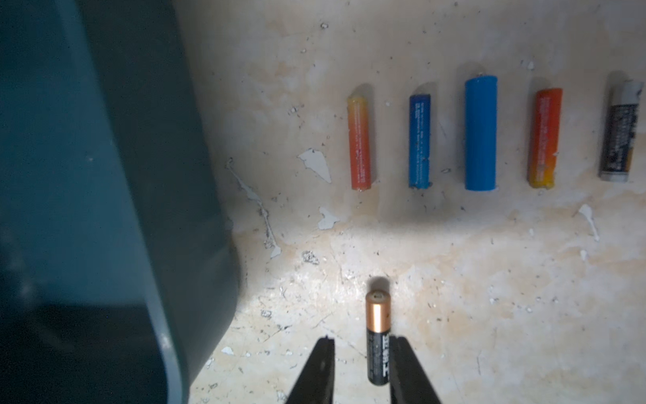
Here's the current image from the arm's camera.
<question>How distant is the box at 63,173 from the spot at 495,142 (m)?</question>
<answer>~0.231 m.</answer>
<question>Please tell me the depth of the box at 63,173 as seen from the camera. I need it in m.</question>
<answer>~0.166 m.</answer>
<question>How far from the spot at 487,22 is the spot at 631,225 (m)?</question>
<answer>~0.121 m.</answer>
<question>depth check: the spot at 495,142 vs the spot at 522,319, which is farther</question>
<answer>The spot at 522,319.</answer>
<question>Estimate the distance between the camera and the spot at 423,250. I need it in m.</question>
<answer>~0.142 m.</answer>
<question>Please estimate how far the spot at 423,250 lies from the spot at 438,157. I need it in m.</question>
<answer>~0.047 m.</answer>
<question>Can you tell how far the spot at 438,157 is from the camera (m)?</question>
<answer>~0.132 m.</answer>
